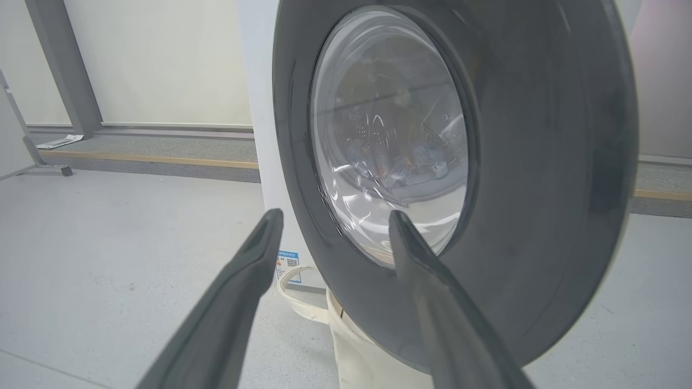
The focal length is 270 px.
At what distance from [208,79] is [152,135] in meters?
0.644

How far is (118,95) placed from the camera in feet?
5.869

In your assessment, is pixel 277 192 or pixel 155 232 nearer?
pixel 277 192

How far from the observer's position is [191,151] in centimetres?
161.9

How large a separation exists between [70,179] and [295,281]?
1.802 metres

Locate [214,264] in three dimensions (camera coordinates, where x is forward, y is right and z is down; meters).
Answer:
(0.877, -0.431, 0.255)

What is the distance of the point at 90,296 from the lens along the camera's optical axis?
761 millimetres

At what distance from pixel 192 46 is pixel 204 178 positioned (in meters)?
0.784

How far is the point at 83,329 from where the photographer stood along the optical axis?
659mm

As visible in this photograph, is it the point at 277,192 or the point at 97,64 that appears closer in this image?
the point at 277,192

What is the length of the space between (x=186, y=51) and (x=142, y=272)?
1331 mm

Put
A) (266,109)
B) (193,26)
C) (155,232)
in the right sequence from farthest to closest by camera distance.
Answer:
(193,26) > (155,232) > (266,109)

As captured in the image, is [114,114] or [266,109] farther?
[114,114]

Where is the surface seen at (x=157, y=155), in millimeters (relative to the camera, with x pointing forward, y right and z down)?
(1558, -1113, -192)

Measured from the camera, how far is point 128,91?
5.757 feet

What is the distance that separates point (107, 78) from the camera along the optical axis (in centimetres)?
173.4

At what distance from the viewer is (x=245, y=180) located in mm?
1488

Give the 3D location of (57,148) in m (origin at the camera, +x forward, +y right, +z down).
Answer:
(1.700, -1.934, -0.266)

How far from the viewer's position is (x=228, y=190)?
1389mm

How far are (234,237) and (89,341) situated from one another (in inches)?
18.83

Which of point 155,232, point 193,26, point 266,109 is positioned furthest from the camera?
point 193,26

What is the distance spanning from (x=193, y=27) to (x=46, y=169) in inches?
53.99

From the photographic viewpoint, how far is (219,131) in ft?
5.878
